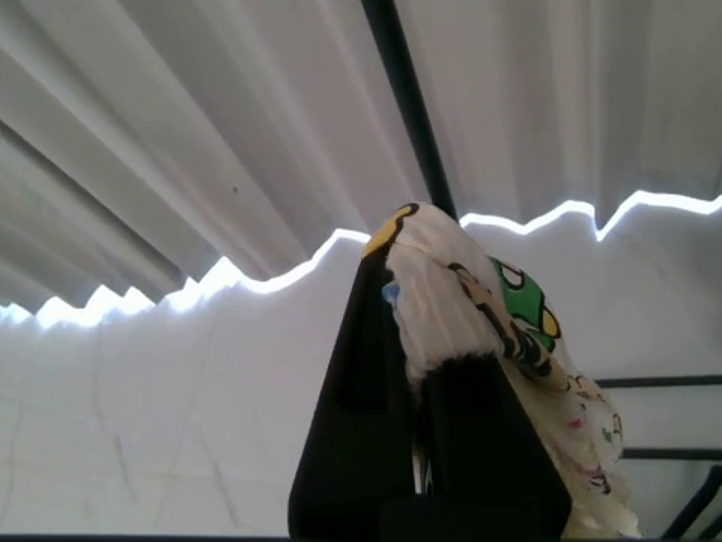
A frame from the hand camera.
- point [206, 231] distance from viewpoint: 1.25 meters
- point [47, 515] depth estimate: 1.25 meters
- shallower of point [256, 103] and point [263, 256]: Point [256, 103]
